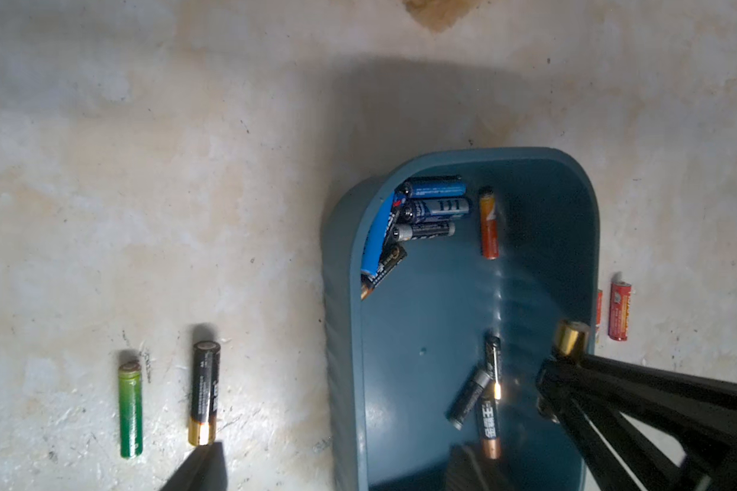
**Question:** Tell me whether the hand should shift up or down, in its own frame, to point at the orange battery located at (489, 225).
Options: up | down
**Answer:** down

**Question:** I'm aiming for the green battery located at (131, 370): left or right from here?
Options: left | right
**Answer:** left

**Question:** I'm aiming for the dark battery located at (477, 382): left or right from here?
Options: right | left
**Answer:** right

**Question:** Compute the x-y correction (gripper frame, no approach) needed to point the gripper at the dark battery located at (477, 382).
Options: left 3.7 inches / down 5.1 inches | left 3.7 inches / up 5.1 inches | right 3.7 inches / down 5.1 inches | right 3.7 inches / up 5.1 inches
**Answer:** right 3.7 inches / down 5.1 inches

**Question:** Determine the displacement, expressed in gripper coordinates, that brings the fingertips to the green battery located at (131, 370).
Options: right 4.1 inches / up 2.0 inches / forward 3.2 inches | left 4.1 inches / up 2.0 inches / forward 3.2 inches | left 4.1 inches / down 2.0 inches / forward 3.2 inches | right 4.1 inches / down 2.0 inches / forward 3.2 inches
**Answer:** left 4.1 inches / down 2.0 inches / forward 3.2 inches

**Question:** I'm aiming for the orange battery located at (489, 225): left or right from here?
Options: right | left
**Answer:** right

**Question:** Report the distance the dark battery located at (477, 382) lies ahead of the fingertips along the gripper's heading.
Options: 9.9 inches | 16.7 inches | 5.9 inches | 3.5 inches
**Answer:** 5.9 inches

